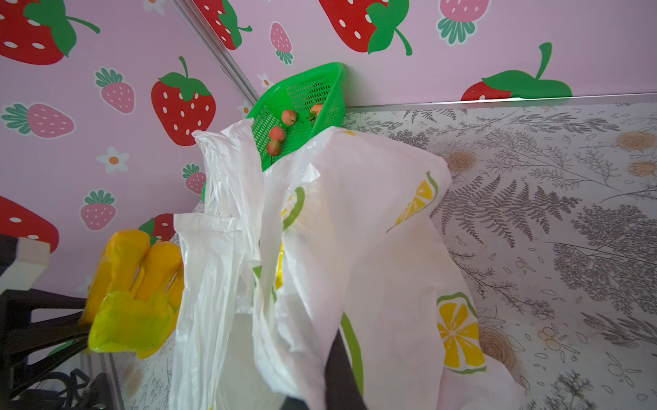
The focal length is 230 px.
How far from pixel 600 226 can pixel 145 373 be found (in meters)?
0.700

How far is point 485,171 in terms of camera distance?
33.8cm

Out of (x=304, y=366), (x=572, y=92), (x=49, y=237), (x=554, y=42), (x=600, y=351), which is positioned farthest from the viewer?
(x=49, y=237)

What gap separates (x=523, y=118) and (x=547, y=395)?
12.88 inches

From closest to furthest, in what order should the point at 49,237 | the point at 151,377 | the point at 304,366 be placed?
1. the point at 304,366
2. the point at 151,377
3. the point at 49,237

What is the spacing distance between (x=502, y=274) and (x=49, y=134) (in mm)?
862

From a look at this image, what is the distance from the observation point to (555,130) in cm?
32.3

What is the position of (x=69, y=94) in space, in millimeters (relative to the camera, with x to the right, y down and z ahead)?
(-578, -232, 502)

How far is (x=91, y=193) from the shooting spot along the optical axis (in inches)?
22.12

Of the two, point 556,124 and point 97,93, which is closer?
point 556,124

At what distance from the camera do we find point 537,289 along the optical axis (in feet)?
0.810

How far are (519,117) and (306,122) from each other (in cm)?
45.3

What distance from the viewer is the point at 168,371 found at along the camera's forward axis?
0.411 metres

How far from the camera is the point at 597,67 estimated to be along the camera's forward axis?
0.317m

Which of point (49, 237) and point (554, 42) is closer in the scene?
point (554, 42)

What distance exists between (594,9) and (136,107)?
0.876 metres

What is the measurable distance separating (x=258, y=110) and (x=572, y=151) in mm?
613

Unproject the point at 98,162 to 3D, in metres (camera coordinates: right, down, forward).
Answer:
(-0.565, -0.098, 0.560)

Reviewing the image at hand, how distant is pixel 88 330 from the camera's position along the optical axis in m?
0.251

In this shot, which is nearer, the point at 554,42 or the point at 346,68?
the point at 554,42

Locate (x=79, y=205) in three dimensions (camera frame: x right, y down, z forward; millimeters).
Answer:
(-600, 1, 551)

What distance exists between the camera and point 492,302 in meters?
0.258

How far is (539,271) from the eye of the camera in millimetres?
254
